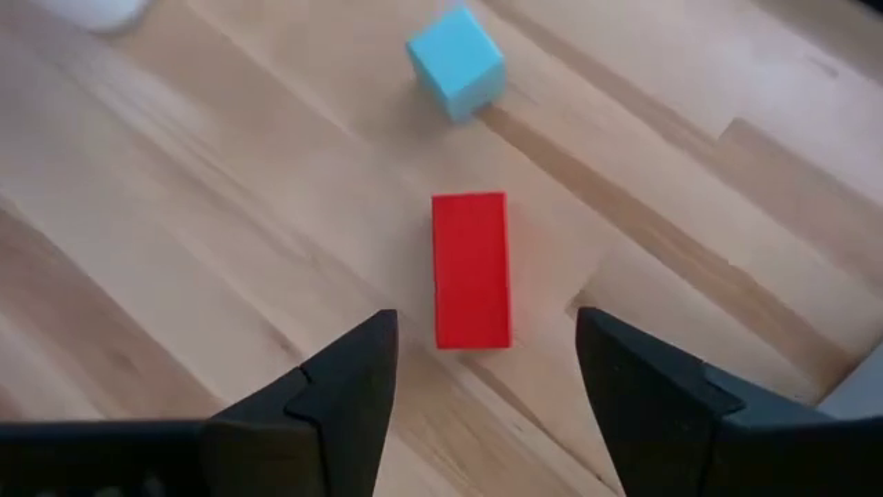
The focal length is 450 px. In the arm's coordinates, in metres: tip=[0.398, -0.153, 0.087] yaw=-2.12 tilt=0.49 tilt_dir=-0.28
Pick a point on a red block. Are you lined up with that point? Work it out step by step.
Red block: at (471, 269)
Going straight down, the gripper lands at: (501, 316)
Gap right in the image ≈ -0.012 m
Gap up in the image ≈ 0.017 m
Image right, in the arm's axes = (cos(yaw), sin(yaw)) = (cos(-2.12), sin(-2.12)) = (-0.522, -0.853)
Image up, in the arm's axes = (-sin(yaw), cos(yaw)) = (0.853, -0.522)
Move = gap right · image right + gap up · image up = -0.012 · (-0.522, -0.853) + 0.017 · (0.853, -0.522) = (0.021, 0.001) m
Target = tip + move = (0.398, -0.153) + (0.021, 0.001) = (0.419, -0.152) m
Distance to move = √(0.021² + 0.001²) = 0.021 m
Lined up (within 0.02 m)? 0.021 ≥ 0.02, so no
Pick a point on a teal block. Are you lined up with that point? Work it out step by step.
Teal block: at (455, 62)
Going straight down, the gripper lands at: (501, 316)
Gap right in the image ≈ -0.017 m
Gap up in the image ≈ 0.101 m
Image right, in the arm's axes = (cos(yaw), sin(yaw)) = (cos(-2.12), sin(-2.12)) = (-0.522, -0.853)
Image up, in the arm's axes = (-sin(yaw), cos(yaw)) = (0.853, -0.522)
Move = gap right · image right + gap up · image up = -0.017 · (-0.522, -0.853) + 0.101 · (0.853, -0.522) = (0.095, -0.038) m
Target = tip + move = (0.398, -0.153) + (0.095, -0.038) = (0.493, -0.191) m
Distance to move = √(0.095² + (-0.038)²) = 0.102 m
Lined up (within 0.02 m)? 0.102 ≥ 0.02, so no
